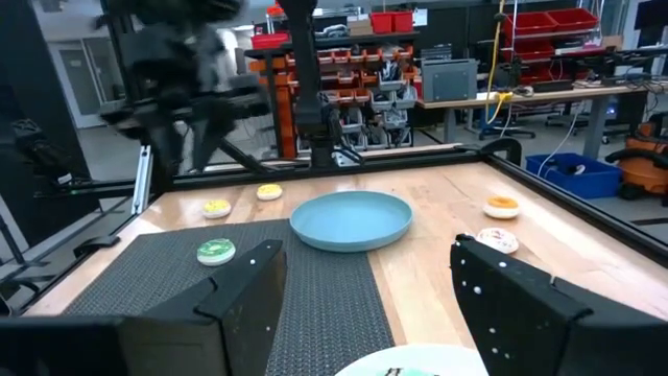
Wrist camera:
Please estimate how far the spot at pixel (450, 191) lies from the green donut near (217, 250).

I get 401 millimeters.

Please estimate how far the spot at pixel (293, 237) lies from the spot at pixel (606, 45).

I get 4446 millimeters.

Please estimate how far the spot at pixel (511, 208) lies from the spot at pixel (397, 92).

I get 2089 millimeters.

Please estimate how far the spot at pixel (529, 269) lies from the spot at pixel (529, 224).

I get 451 millimeters.

Determine whether the spot at pixel (606, 45) or the green donut near (217, 250) is closer to the camera.

The green donut near (217, 250), by the look of it.

Camera distance of the spot at pixel (529, 224)?

Around 469 millimeters.

Out of the spot at pixel (397, 92) and the spot at pixel (511, 208), which one is the farther away?

I think the spot at pixel (397, 92).

